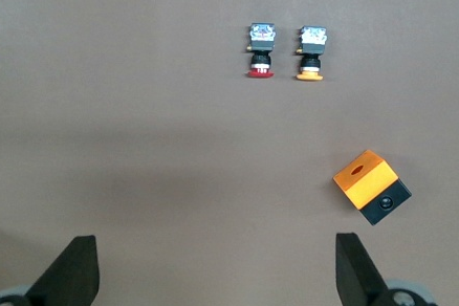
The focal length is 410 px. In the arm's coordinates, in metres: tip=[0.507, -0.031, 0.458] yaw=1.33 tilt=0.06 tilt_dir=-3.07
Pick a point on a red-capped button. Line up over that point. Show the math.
Red-capped button: pixel (262, 50)
Where the gripper would land: (239, 114)
Gap right in the picture: about 0.035 m
Gap up in the picture: about 0.096 m
Picture right, in the arm's axes = (cos(yaw), sin(yaw)) = (cos(1.33), sin(1.33)) = (0.238, 0.971)
Picture up, in the arm's axes = (-sin(yaw), cos(yaw)) = (-0.971, 0.238)
Move = gap right * picture right + gap up * picture up = 0.035 * (0.238, 0.971) + 0.096 * (-0.971, 0.238) = (-0.085, 0.057) m
Goal = tip + move = (0.507, -0.031) + (-0.085, 0.057) = (0.422, 0.026) m
Distance to move = sqrt((-0.085)^2 + 0.057^2) = 0.102 m
Lined up already (within 0.02 m)? 0.102 >= 0.02, so no
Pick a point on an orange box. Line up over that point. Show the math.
Orange box: pixel (372, 184)
Where the gripper would land: (239, 114)
Gap right in the picture: about 0.182 m
Gap up in the picture: about -0.091 m
Picture right, in the arm's axes = (cos(yaw), sin(yaw)) = (cos(1.33), sin(1.33)) = (0.238, 0.971)
Picture up, in the arm's axes = (-sin(yaw), cos(yaw)) = (-0.971, 0.238)
Move = gap right * picture right + gap up * picture up = 0.182 * (0.238, 0.971) + (-0.091) * (-0.971, 0.238) = (0.132, 0.155) m
Goal = tip + move = (0.507, -0.031) + (0.132, 0.155) = (0.639, 0.124) m
Distance to move = sqrt(0.132^2 + 0.155^2) = 0.204 m
Lined up already (within 0.02 m)? 0.204 >= 0.02, so no
